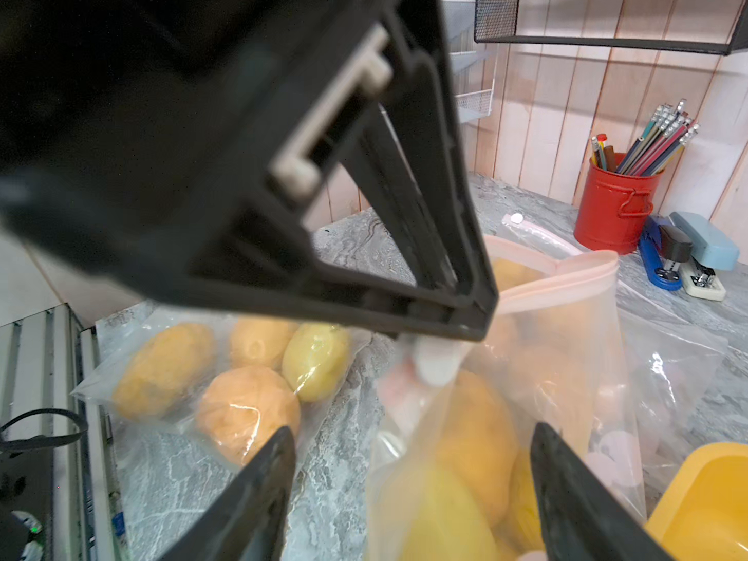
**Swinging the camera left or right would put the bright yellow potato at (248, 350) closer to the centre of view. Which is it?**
Left

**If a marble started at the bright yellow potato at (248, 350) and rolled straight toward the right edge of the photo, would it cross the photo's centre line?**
Yes

